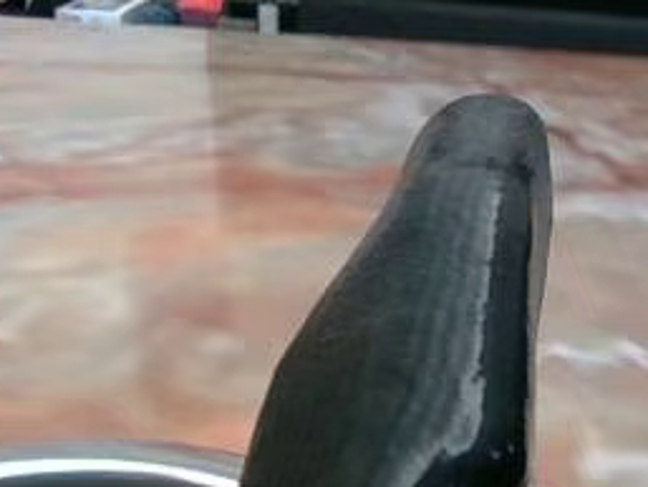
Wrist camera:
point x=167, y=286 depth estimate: 15.5 inches
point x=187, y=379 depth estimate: 13.1 inches
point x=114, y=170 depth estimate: 20.5 inches
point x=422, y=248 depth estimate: 2.7 inches
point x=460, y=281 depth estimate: 2.6 inches
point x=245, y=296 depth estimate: 15.2 inches
